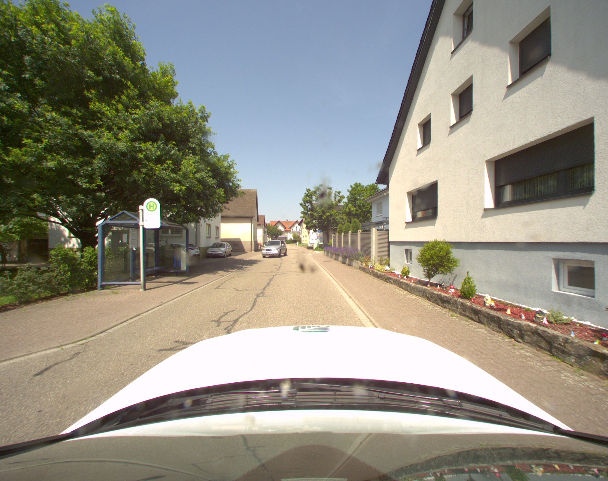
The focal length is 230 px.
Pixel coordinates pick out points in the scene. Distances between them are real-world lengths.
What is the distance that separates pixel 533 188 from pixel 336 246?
1630 cm

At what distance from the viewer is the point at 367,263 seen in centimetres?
1133

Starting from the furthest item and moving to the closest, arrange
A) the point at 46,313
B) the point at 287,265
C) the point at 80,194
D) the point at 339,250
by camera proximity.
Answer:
the point at 339,250 → the point at 287,265 → the point at 80,194 → the point at 46,313

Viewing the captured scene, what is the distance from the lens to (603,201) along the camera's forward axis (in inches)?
139

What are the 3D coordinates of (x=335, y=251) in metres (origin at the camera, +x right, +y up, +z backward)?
(2.08, -0.90, -17.42)

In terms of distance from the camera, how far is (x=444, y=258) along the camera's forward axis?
6.18m

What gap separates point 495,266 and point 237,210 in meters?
33.7

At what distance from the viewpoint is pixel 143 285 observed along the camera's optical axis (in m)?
8.13

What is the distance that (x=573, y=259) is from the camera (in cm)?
393

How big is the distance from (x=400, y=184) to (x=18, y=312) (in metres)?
12.2

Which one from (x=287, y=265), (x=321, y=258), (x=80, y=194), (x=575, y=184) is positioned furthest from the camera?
(x=321, y=258)

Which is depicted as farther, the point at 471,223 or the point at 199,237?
the point at 199,237

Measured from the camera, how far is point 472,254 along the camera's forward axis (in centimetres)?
611

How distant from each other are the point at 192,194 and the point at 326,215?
2567 centimetres

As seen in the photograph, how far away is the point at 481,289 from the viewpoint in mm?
5781

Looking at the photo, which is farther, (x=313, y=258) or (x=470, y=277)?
(x=313, y=258)

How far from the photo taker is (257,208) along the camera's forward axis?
4131 cm

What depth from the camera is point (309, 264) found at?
1541 cm

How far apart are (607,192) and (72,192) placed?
1410 cm

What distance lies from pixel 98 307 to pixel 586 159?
33.9 feet

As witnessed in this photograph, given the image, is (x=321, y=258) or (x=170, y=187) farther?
(x=321, y=258)

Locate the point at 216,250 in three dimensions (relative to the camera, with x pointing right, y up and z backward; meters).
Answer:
(-8.61, -1.02, -21.40)

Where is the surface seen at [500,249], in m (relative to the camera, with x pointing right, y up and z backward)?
(4.47, -0.23, -5.28)
